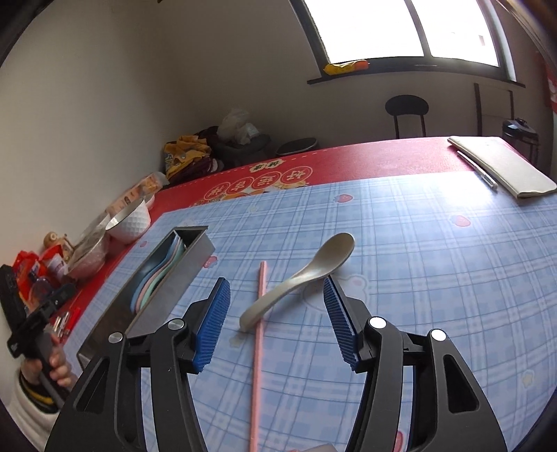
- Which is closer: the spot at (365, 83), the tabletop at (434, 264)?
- the tabletop at (434, 264)
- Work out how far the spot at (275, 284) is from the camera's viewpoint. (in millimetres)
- about 233 mm
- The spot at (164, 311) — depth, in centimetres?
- about 23.7 cm
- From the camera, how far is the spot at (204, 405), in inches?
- about 5.4 in
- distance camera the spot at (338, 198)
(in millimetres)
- about 324 mm
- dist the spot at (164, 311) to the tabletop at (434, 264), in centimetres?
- about 31.7 cm
